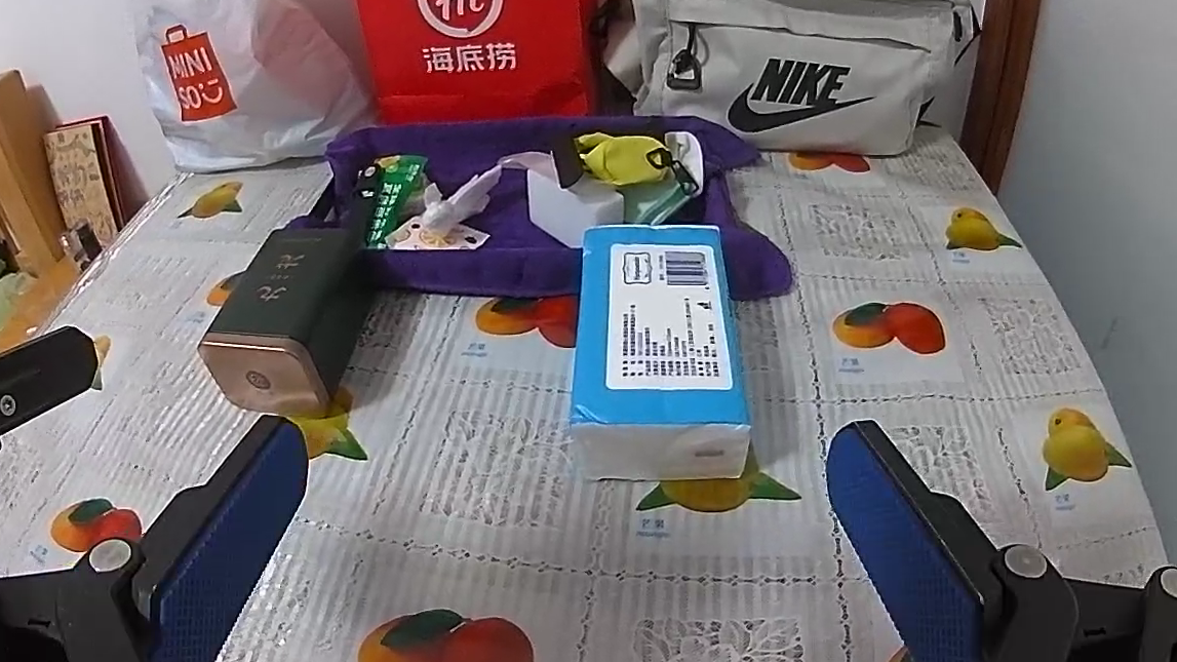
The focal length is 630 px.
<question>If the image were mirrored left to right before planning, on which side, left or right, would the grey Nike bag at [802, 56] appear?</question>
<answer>left</answer>
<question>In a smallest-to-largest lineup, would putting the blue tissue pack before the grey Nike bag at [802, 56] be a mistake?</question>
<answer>no</answer>
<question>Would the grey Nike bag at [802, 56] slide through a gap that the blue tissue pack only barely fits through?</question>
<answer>no</answer>
